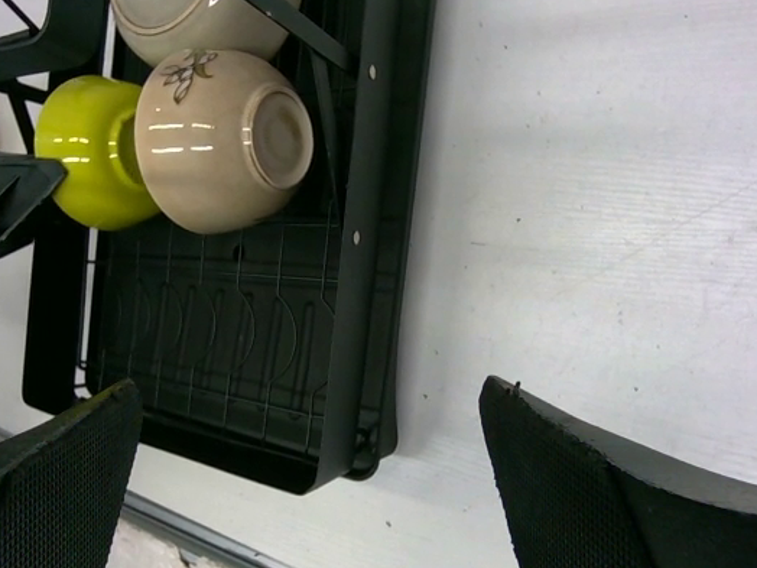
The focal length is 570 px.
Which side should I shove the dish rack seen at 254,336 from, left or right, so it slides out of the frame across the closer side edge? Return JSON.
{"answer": "right"}
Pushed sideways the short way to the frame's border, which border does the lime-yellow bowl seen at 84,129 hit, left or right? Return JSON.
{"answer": "left"}
